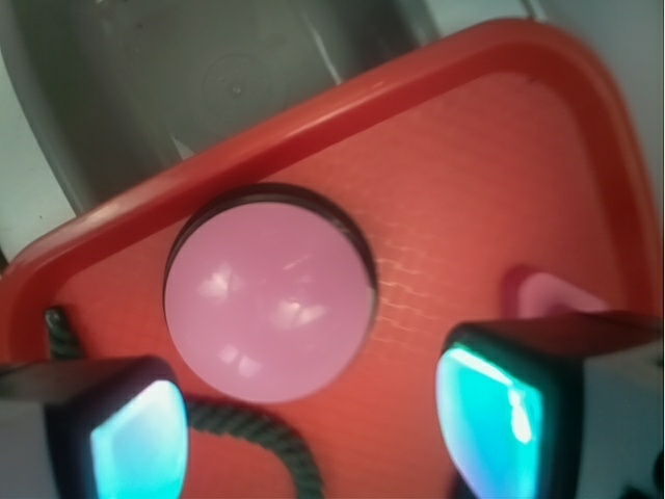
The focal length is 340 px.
1. For this image, determine the depth of the spot at (61, 73).
I'd say 155 mm.
2. Camera distance of the spot at (655, 225)?
Around 139 mm.
3. The spot at (577, 250) closer than 320 mm to the lens?
Yes
4. Depth to the spot at (426, 268), please.
Maybe 148 mm.
5. Which is the more faraway one, the spot at (89, 54) or the spot at (456, 81)?
The spot at (89, 54) is farther.
6. Not the pixel distance, the real one: how far is the spot at (456, 81) from the spot at (48, 336)?
Close to 203 mm.
7. So how far is the spot at (426, 268) from the spot at (655, 225)?
They're about 108 mm apart.
8. Is the gap between the camera and the spot at (48, 336) smaller than 73 mm?
No
